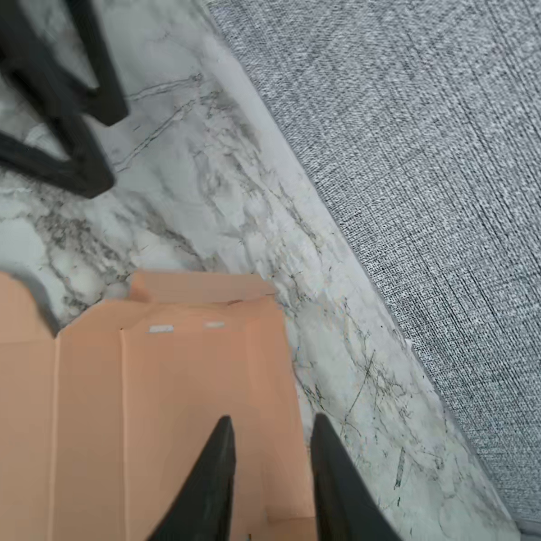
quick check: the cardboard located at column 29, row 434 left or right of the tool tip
left
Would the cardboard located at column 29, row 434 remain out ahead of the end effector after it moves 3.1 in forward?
nope
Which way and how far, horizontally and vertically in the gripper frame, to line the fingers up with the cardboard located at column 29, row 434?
left by 5.4 in, then down by 2.5 in
